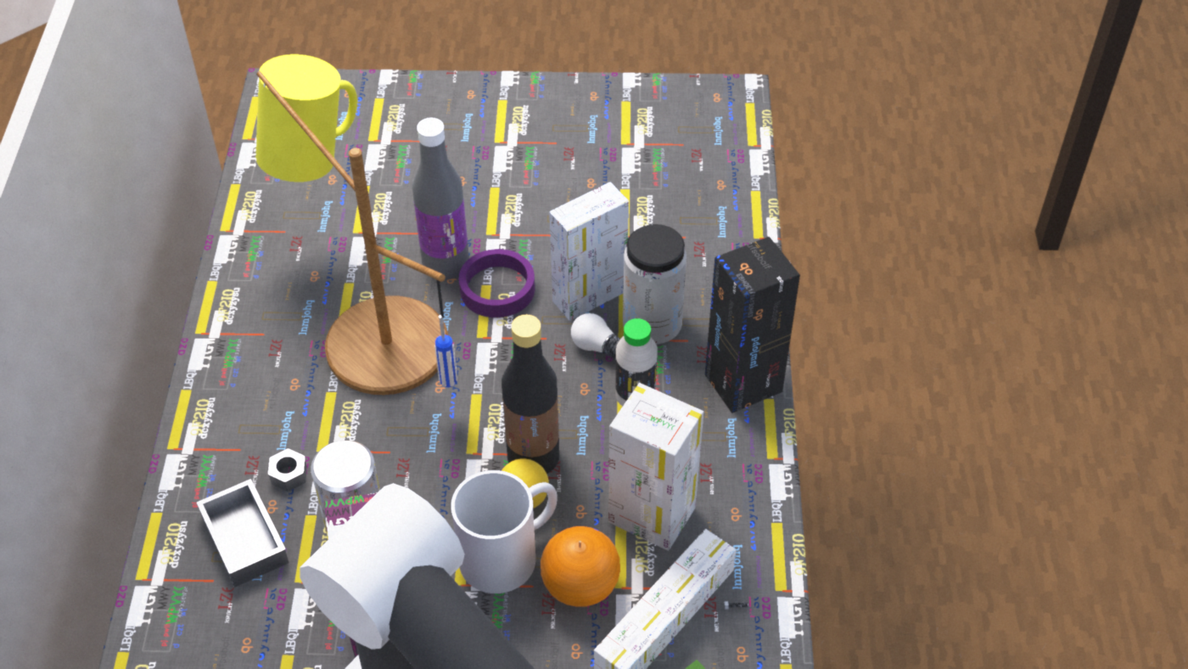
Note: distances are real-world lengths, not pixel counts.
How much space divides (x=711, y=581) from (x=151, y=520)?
24.51 inches

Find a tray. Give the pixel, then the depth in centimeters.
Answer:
(243, 533), 168.9 centimeters

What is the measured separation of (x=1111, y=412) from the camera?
2.96m

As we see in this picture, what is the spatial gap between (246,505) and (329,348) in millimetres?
228

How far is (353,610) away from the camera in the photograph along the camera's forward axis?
1.23 metres

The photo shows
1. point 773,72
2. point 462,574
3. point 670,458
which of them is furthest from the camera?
point 773,72

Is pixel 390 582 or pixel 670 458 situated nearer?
pixel 390 582

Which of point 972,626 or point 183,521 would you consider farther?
point 972,626

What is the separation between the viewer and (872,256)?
10.551 feet

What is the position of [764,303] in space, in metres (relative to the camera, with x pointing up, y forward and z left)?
(0.033, 1.662, -0.184)

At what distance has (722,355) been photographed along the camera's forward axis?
5.758 feet

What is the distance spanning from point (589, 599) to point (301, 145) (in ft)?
2.00

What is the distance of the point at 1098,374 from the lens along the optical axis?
3.02m

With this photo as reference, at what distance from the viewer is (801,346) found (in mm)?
3062

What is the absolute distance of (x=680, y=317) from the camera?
1849 millimetres

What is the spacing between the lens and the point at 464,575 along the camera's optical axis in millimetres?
1647

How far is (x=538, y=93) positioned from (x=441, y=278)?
616 millimetres

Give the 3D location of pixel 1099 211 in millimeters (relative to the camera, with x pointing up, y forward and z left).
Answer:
(263, 3298, -1084)
